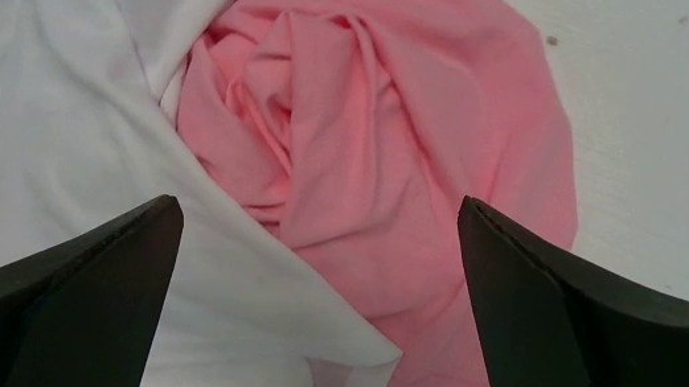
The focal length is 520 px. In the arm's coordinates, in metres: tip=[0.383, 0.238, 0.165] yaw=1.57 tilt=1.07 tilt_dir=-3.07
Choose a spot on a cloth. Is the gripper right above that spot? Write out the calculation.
Cloth: pixel (364, 91)
Spot straight below the gripper: (351, 224)
Gap right in the image ≈ 0.006 m
Gap up in the image ≈ 0.059 m
Image right, in the arm's axes = (cos(yaw), sin(yaw)) = (cos(1.57), sin(1.57)) = (0.001, 1.000)
Image up, in the arm's axes = (-sin(yaw), cos(yaw)) = (-1.000, 0.001)
Move = gap right × image right + gap up × image up = 0.006 × (0.001, 1.000) + 0.059 × (-1.000, 0.001) = (-0.059, 0.006) m
Target = tip + move = (0.383, 0.238) + (-0.059, 0.006) = (0.324, 0.244) m
Distance to move = √((-0.059)² + 0.006²) = 0.059 m
Lined up (within 0.02 m)? 0.059 ≥ 0.02, so no
